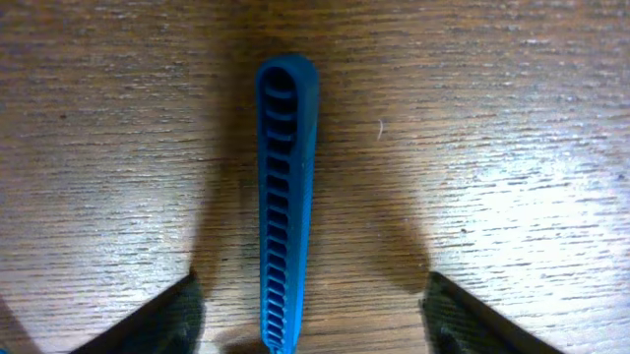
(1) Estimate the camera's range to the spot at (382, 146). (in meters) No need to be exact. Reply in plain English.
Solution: Roughly 0.08 metres from the viewpoint.
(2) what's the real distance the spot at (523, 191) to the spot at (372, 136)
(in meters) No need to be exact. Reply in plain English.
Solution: Looks like 0.04 metres.
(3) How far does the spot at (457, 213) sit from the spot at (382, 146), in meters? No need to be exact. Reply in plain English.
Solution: That's roughly 0.03 metres.
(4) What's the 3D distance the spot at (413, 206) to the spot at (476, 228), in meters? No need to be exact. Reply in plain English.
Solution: Close to 0.02 metres.
